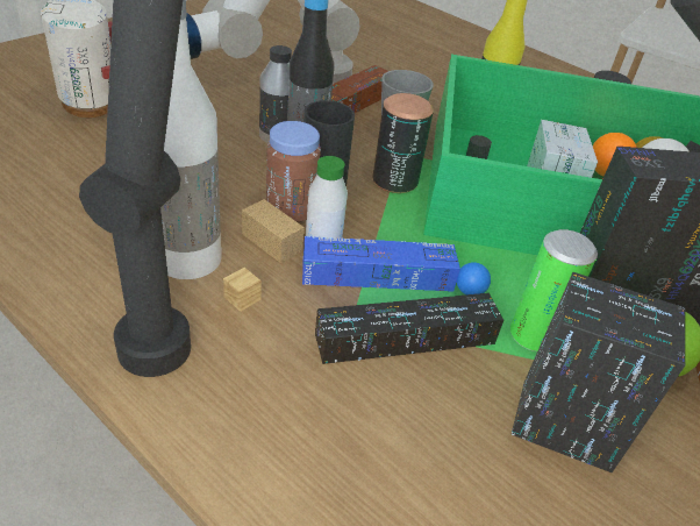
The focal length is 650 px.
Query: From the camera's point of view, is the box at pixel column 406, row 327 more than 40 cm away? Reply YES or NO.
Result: YES
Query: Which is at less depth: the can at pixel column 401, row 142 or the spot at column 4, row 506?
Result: The can at pixel column 401, row 142
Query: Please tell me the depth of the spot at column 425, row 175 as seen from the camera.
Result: 95.2 cm
